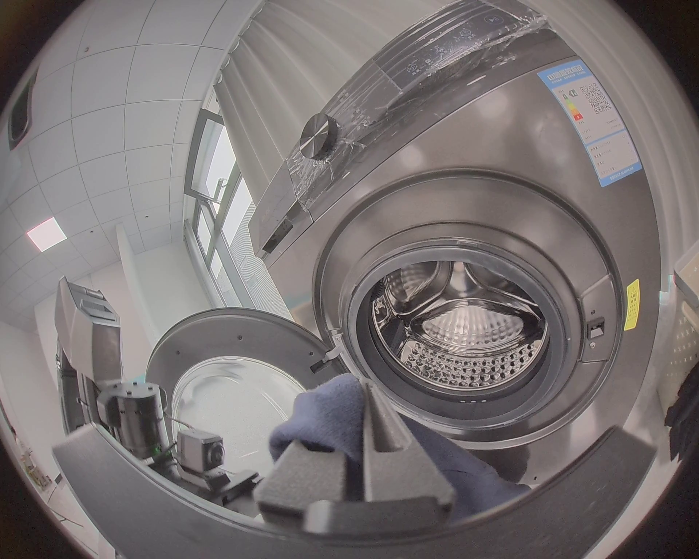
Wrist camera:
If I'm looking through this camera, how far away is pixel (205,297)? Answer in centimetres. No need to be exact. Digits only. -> 311
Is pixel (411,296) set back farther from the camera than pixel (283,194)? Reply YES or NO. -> YES
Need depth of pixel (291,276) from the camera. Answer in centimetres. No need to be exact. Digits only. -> 37
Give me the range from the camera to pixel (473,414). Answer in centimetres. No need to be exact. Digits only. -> 25
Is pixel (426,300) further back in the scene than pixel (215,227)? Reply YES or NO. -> NO
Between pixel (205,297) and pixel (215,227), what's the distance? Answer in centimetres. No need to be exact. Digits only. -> 150
